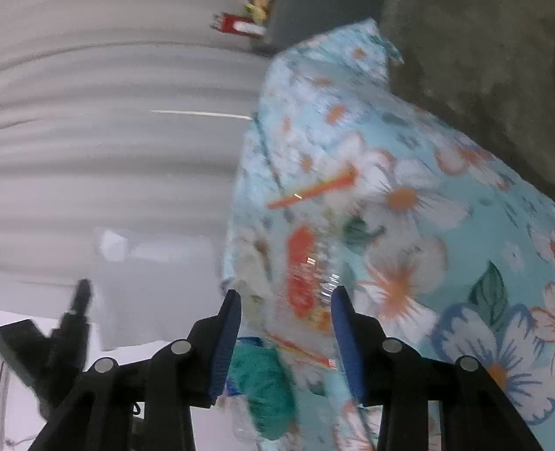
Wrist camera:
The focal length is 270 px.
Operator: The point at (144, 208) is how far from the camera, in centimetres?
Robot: About 122.5 cm.
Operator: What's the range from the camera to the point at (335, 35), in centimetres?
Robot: About 37.2 cm.
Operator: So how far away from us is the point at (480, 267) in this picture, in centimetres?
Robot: About 8.9 cm.
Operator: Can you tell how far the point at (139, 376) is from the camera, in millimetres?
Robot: About 66 mm.
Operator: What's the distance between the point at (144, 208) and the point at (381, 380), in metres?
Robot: About 1.361 m.
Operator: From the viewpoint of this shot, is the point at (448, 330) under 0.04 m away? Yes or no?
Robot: No.
